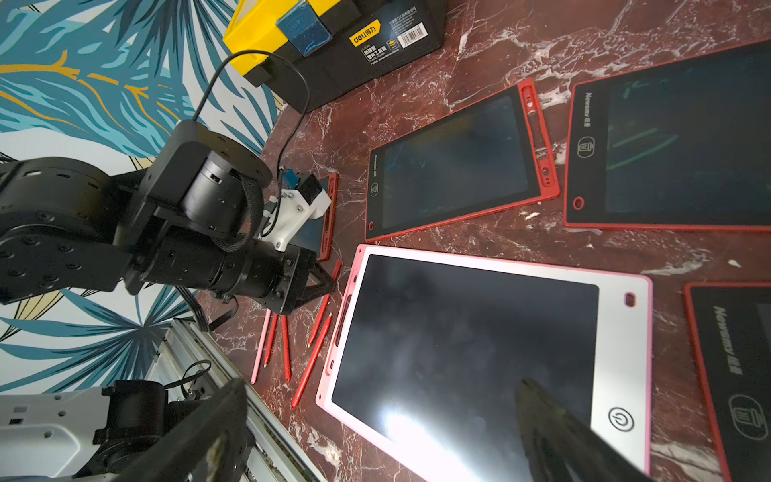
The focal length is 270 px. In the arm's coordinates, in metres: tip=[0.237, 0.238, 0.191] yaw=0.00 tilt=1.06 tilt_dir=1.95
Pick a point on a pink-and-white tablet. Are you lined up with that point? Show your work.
Pink-and-white tablet: at (451, 325)
Spot straight below the gripper: (496, 392)
Offset right in the picture ≈ -0.032 m
Offset up in the picture ≈ 0.053 m
Picture right, in the arm's axes = (cos(yaw), sin(yaw)) = (cos(0.00), sin(0.00)) = (1.000, 0.000)
Picture up, in the arm's axes = (-sin(yaw), cos(yaw)) = (0.000, 1.000)
Move = offset right · picture right + offset up · picture up = -0.032 · (1.000, 0.000) + 0.053 · (0.000, 1.000) = (-0.032, 0.053) m
New position = tip + move = (0.237, 0.238) + (-0.032, 0.053) = (0.205, 0.291) m
Distance to move = √((-0.032)² + 0.053²) = 0.062 m
Lined up (within 0.02 m)? 0.062 ≥ 0.02, so no
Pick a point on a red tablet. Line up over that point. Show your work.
Red tablet: at (472, 166)
Spot straight below the gripper: (496, 392)
Offset right in the picture ≈ 0.015 m (measured in the arm's xy plane; from this camera angle, the point appears left of the landing spot)
Offset up in the picture ≈ 0.212 m
Picture right, in the arm's axes = (cos(yaw), sin(yaw)) = (cos(0.00), sin(0.00)) = (1.000, 0.000)
Picture up, in the arm's axes = (-sin(yaw), cos(yaw)) = (0.000, 1.000)
Move = offset right · picture right + offset up · picture up = 0.015 · (1.000, 0.000) + 0.212 · (0.000, 1.000) = (0.015, 0.212) m
New position = tip + move = (0.237, 0.238) + (0.015, 0.212) = (0.252, 0.450) m
Distance to move = √(0.015² + 0.212²) = 0.213 m
Lined up before the move (within 0.02 m)? 0.213 ≥ 0.02, so no
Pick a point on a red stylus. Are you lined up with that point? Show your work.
Red stylus: at (285, 333)
Spot straight below the gripper: (496, 392)
Offset right in the picture ≈ -0.279 m
Offset up in the picture ≈ 0.066 m
Picture right, in the arm's axes = (cos(yaw), sin(yaw)) = (cos(0.00), sin(0.00)) = (1.000, 0.000)
Picture up, in the arm's axes = (-sin(yaw), cos(yaw)) = (0.000, 1.000)
Move = offset right · picture right + offset up · picture up = -0.279 · (1.000, 0.000) + 0.066 · (0.000, 1.000) = (-0.279, 0.066) m
New position = tip + move = (0.237, 0.238) + (-0.279, 0.066) = (-0.042, 0.304) m
Distance to move = √((-0.279)² + 0.066²) = 0.287 m
Lined up (within 0.02 m)? 0.287 ≥ 0.02, so no
